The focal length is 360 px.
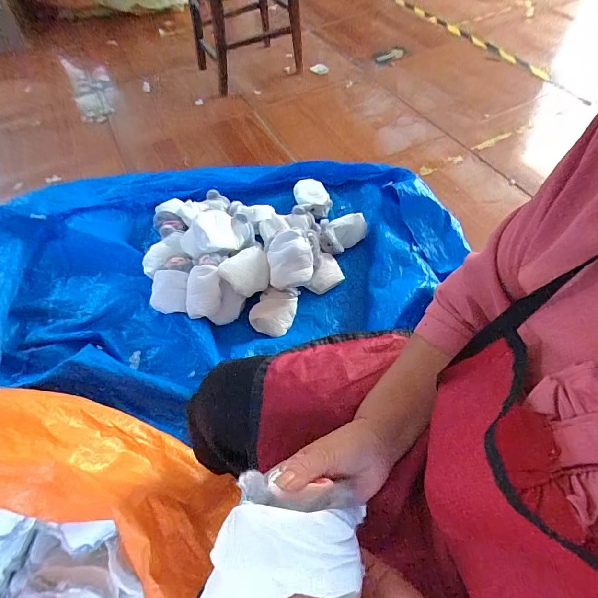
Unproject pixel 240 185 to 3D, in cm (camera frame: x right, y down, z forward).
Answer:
(-19.9, -38.7, 122.3)

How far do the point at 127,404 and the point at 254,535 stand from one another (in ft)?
2.273

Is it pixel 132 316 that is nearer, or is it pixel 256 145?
pixel 132 316

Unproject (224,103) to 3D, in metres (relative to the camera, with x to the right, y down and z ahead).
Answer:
(-0.300, -0.780, 1.433)

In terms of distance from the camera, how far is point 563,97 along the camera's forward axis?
148.5cm

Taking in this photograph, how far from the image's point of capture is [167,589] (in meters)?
0.459

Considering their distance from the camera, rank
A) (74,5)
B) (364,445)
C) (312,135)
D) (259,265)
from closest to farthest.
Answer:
(364,445) < (259,265) < (312,135) < (74,5)

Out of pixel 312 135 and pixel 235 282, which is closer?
pixel 235 282

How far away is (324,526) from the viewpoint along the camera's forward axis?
0.286m

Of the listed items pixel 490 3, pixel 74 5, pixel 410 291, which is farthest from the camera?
pixel 490 3

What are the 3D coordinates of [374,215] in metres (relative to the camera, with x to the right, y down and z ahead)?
(0.237, -0.260, 1.121)

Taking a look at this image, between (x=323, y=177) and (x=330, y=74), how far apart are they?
83.4 cm

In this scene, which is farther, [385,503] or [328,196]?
[328,196]

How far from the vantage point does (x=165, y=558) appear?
1.569 ft

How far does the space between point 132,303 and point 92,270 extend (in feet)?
0.594

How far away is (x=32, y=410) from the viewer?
0.581m

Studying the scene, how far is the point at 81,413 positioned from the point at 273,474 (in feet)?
1.494

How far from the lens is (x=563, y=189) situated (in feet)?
0.786

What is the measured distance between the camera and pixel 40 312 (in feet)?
3.303

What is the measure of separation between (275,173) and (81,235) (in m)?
0.654

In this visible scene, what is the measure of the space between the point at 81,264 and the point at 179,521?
85.6 cm

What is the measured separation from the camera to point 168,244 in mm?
1072

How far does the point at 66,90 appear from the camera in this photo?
1.498 metres
